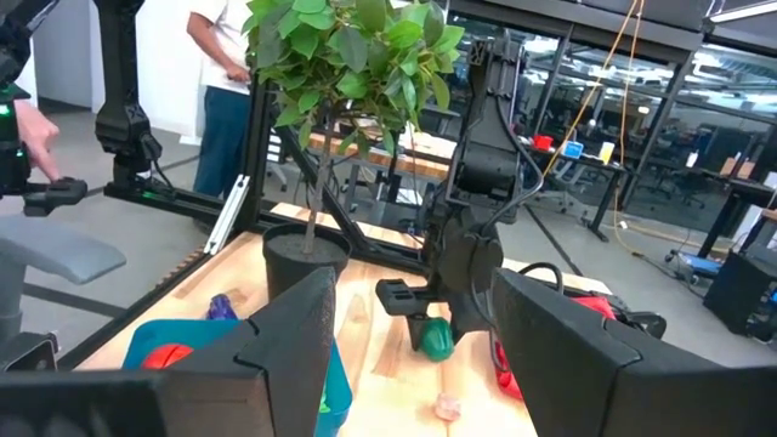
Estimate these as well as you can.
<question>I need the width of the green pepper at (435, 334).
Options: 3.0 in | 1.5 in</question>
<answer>1.5 in</answer>
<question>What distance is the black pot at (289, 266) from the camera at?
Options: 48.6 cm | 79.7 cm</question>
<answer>48.6 cm</answer>
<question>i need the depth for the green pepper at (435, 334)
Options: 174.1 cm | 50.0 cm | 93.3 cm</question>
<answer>50.0 cm</answer>
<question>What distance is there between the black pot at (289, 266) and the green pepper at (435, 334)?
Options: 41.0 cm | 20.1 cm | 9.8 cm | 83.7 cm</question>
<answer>20.1 cm</answer>
